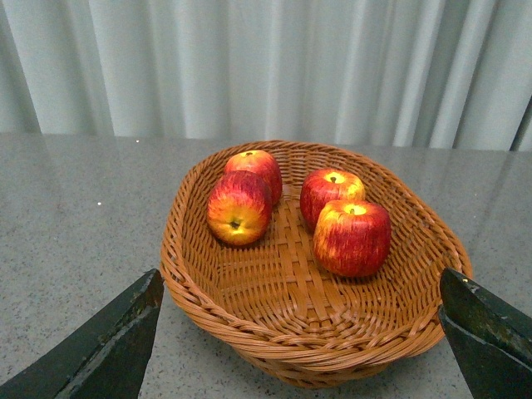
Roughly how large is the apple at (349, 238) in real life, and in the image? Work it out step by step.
Real size: about 6.5 cm
Edges: (313, 236), (390, 241)
Size in the image = sqrt((390 - 313)^2 + (241 - 236)^2) = 77 px
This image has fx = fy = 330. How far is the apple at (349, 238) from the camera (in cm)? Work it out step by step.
Distance = focal length * real size / size in the image = 330 * 6.5 / 77 = 27.9 cm
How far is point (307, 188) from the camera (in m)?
0.35
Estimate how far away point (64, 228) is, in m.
0.38
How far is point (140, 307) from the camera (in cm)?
8.3
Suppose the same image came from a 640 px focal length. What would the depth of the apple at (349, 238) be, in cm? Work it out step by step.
Distance = focal length * real size / size in the image = 640 * 6.5 / 77 = 54.0 cm
